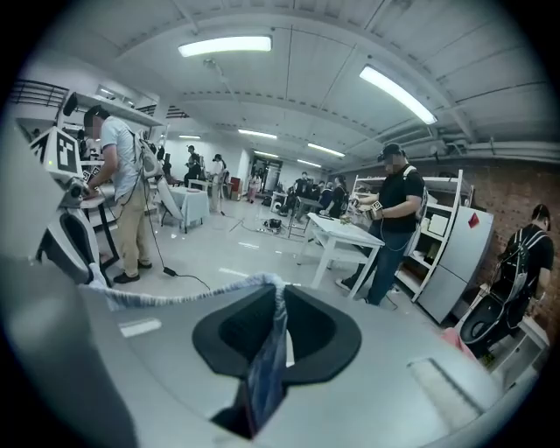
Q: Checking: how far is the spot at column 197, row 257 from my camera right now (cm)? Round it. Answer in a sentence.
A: Its depth is about 138 centimetres.
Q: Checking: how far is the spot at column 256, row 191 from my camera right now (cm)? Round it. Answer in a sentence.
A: Its depth is about 477 centimetres.
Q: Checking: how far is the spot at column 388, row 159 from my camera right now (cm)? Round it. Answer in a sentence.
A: Its depth is about 92 centimetres.
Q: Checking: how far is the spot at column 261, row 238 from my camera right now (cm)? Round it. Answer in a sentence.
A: Its depth is about 235 centimetres.
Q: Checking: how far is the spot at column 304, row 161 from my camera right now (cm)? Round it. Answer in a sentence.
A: Its depth is about 445 centimetres.
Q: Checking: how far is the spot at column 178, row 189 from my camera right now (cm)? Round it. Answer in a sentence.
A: Its depth is about 175 centimetres.
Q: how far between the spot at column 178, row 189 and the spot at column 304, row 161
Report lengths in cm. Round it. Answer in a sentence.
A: That's roughly 395 centimetres.
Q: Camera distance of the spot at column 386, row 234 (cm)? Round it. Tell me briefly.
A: About 105 centimetres from the camera.
